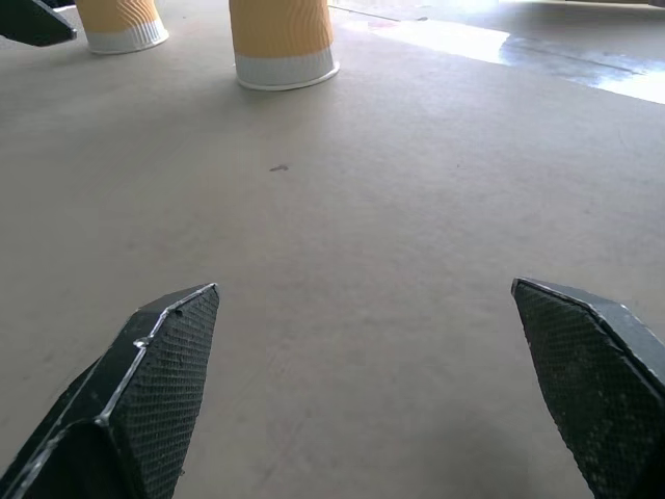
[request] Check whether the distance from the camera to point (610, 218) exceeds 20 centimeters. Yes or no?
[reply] No
